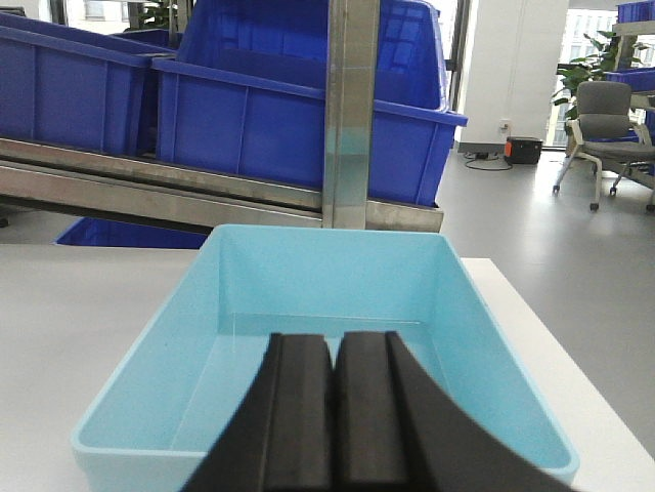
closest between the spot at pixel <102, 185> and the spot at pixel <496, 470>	the spot at pixel <496, 470>
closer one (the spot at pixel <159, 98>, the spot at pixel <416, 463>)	the spot at pixel <416, 463>
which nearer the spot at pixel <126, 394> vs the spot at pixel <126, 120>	the spot at pixel <126, 394>
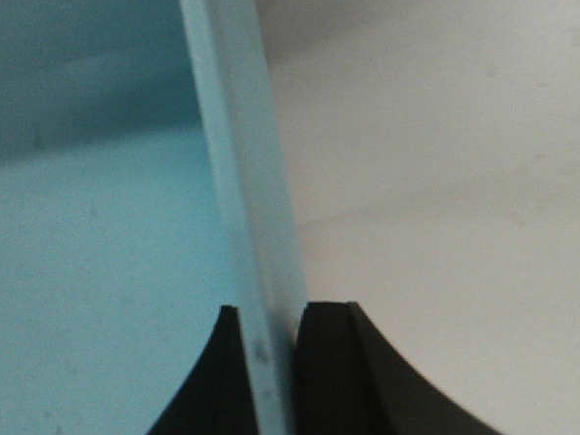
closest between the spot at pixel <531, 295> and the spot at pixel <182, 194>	the spot at pixel <182, 194>
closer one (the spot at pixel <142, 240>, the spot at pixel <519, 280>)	the spot at pixel <142, 240>
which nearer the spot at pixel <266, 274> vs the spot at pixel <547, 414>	the spot at pixel <266, 274>
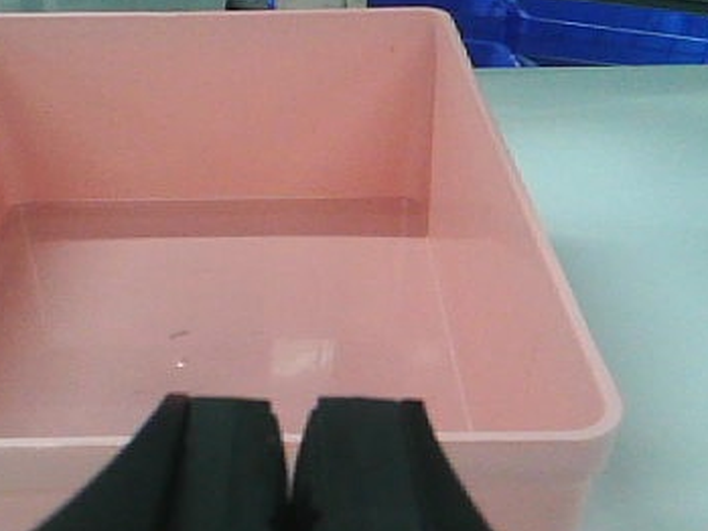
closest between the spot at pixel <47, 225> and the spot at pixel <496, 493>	the spot at pixel <496, 493>
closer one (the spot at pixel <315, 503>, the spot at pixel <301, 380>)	the spot at pixel <315, 503>
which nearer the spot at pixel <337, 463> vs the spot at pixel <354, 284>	the spot at pixel <337, 463>
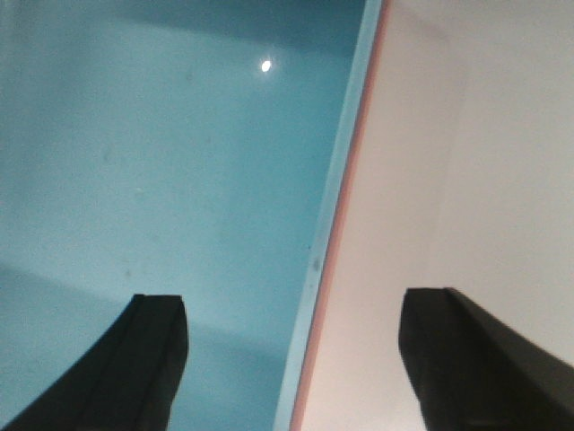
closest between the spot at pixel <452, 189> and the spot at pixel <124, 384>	the spot at pixel <124, 384>
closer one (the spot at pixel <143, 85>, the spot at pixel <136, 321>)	the spot at pixel <136, 321>
